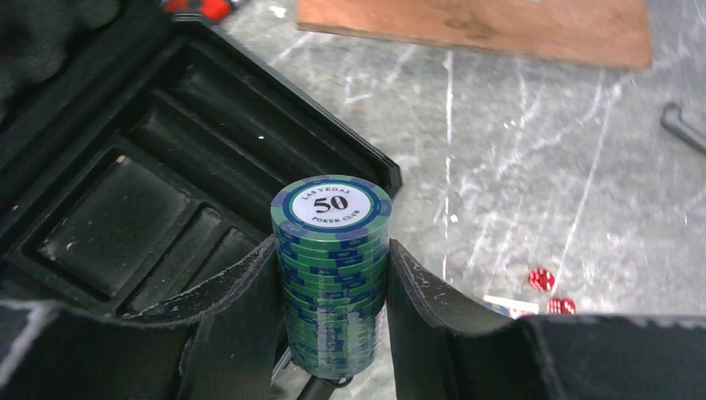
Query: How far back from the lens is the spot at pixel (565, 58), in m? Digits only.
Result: 0.408
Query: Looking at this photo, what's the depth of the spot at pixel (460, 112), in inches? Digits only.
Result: 14.7
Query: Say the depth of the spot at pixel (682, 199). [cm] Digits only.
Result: 44.9
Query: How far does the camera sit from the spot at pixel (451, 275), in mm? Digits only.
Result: 353
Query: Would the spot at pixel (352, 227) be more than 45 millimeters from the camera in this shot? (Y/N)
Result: Y.
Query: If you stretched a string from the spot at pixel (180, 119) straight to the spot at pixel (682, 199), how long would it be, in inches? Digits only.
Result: 22.9
